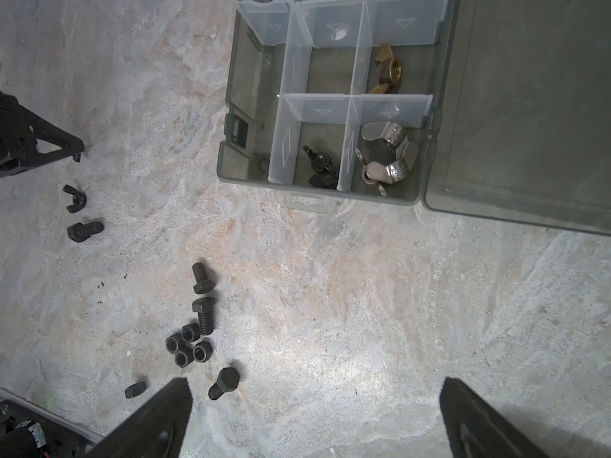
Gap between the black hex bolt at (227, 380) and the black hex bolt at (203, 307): 4.3 centimeters
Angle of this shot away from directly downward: 19°
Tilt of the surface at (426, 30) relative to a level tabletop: 89°
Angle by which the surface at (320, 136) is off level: 0°
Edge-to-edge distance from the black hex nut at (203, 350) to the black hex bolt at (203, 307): 1.2 centimeters
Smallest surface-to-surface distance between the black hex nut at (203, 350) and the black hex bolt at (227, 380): 2.5 centimeters
